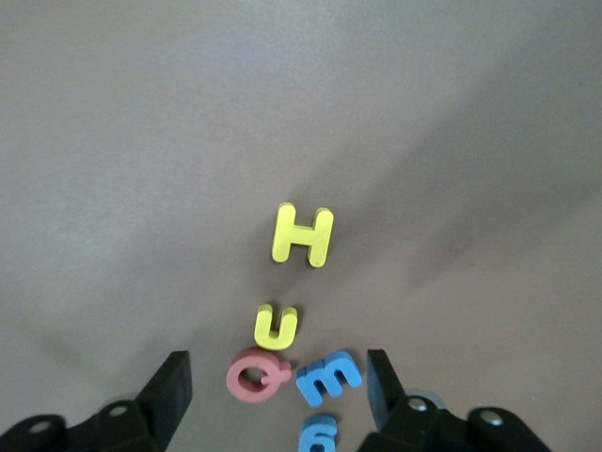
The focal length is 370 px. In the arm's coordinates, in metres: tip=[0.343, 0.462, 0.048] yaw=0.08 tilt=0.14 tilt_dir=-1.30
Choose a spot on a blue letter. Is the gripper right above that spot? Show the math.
Blue letter: pixel (320, 434)
Spot straight below the gripper: (281, 306)
Offset right in the picture ~ 0.023 m
Offset up in the picture ~ -0.089 m
Picture right, in the arm's axes = (cos(yaw), sin(yaw)) = (cos(0.08), sin(0.08)) = (0.997, 0.080)
Picture up, in the arm's axes = (-sin(yaw), cos(yaw)) = (-0.080, 0.997)
Move = offset right * picture right + offset up * picture up = 0.023 * (0.997, 0.080) + (-0.089) * (-0.080, 0.997) = (0.030, -0.087) m
Goal = tip + move = (0.343, 0.462) + (0.030, -0.087) = (0.373, 0.375) m
Length of the move = sqrt(0.030**2 + (-0.087)**2) = 0.092 m
Lined up (within 0.02 m)? 0.092 >= 0.02, so no
